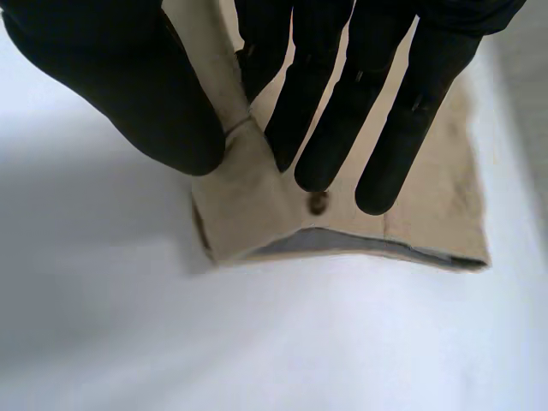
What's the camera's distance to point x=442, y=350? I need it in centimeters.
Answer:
I'd say 31 centimeters.
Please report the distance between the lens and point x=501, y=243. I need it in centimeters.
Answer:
Roughly 46 centimeters from the viewpoint.
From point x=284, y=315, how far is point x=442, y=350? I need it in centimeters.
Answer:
About 20 centimeters.
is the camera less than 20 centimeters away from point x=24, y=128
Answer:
Yep.
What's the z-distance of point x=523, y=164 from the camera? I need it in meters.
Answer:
About 0.59 meters.
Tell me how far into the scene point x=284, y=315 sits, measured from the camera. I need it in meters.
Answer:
Its depth is about 0.21 meters.
